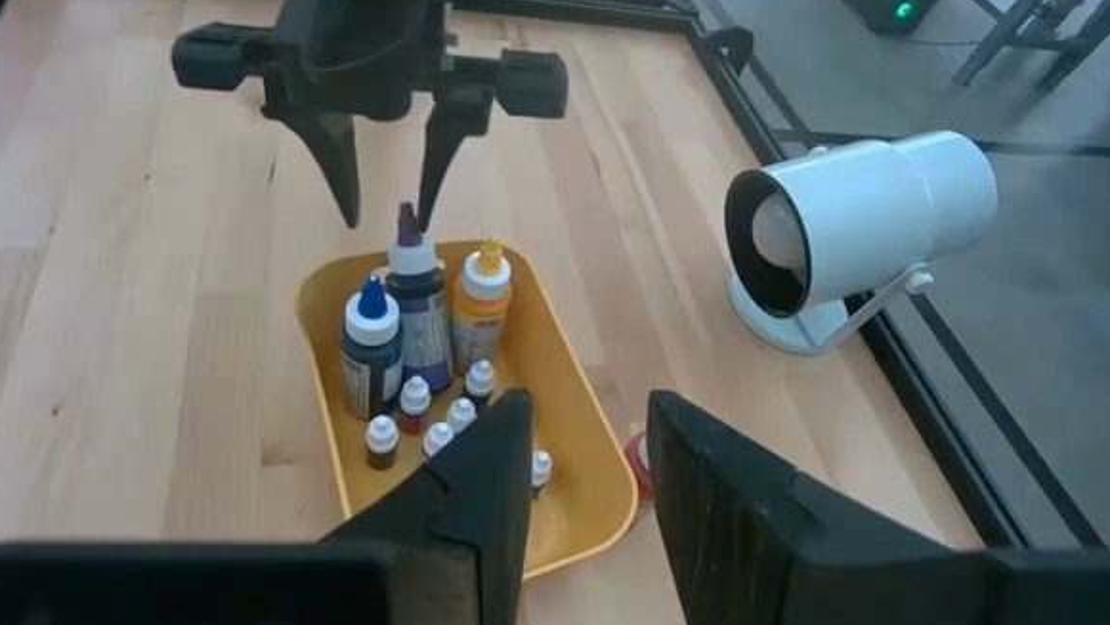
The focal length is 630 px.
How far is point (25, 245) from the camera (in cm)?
41.6
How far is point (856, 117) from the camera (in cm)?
245.3
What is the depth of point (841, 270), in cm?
40.6
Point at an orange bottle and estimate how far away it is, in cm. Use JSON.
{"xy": [482, 287], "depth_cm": 36.3}
